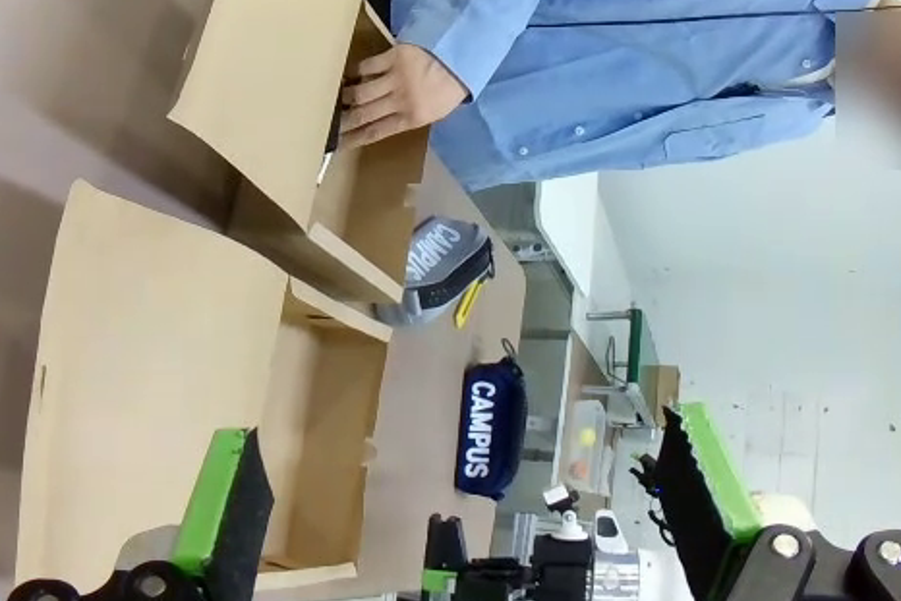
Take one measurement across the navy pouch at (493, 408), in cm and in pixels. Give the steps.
Actual span ~ 21.8 cm
Edge pixels: (486, 496), (498, 361)
Span in the image = sqrt((498 - 486)**2 + (496 - 361)**2) = 136 px
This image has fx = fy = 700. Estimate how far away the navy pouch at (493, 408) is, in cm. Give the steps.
Depth = focal length * actual span / span in the image = 700 * 21.8 / 136 = 112.2 cm
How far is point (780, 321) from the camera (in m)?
3.310
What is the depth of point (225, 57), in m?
0.435
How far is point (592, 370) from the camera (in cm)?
222.1
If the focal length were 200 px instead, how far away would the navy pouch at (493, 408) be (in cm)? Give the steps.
Depth = focal length * actual span / span in the image = 200 * 21.8 / 136 = 32.1 cm
